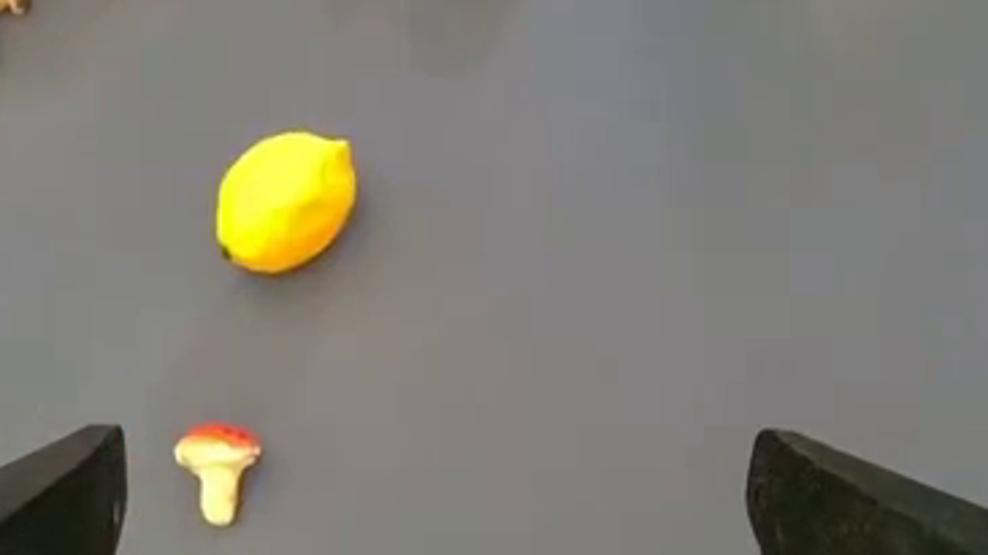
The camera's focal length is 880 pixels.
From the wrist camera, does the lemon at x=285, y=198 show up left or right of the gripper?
Left.
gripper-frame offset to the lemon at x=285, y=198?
44 millimeters to the left, then 24 millimeters down, then 263 millimeters forward.
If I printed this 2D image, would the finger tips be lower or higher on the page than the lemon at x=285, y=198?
Lower.
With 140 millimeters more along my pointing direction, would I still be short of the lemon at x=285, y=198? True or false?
True.
